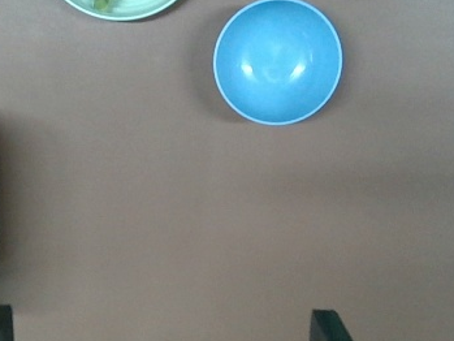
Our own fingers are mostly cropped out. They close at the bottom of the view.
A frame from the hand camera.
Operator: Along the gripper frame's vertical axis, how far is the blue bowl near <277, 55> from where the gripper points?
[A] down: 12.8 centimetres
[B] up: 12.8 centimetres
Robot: [B] up: 12.8 centimetres
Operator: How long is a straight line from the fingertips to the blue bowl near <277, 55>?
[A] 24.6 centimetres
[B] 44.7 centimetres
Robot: [B] 44.7 centimetres
